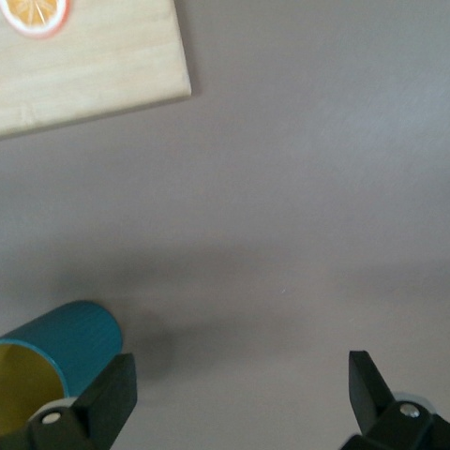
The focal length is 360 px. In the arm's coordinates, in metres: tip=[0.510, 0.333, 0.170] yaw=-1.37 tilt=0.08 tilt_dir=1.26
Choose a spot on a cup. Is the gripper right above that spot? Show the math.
Cup: at (61, 372)
Going straight down, the gripper lands at: (265, 277)
Error right in the picture ≈ -0.136 m
Error up in the picture ≈ -0.046 m
Picture right, in the arm's axes = (cos(yaw), sin(yaw)) = (cos(-1.37), sin(-1.37)) = (0.199, -0.980)
Picture up, in the arm's axes = (-sin(yaw), cos(yaw)) = (0.980, 0.199)
Move = error right × picture right + error up × picture up = -0.136 × (0.199, -0.980) + (-0.046) × (0.980, 0.199) = (-0.072, 0.124) m
Goal = tip + move = (0.510, 0.333) + (-0.072, 0.124) = (0.438, 0.457) m
Distance to move = √((-0.072)² + 0.124²) = 0.143 m
Lined up (within 0.02 m)? 0.143 ≥ 0.02, so no
